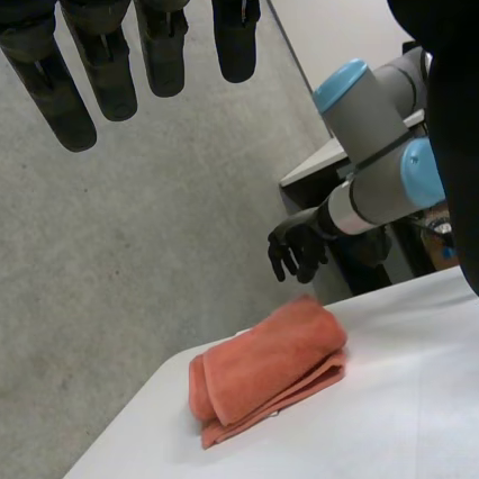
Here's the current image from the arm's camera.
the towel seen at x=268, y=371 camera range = 0.58m
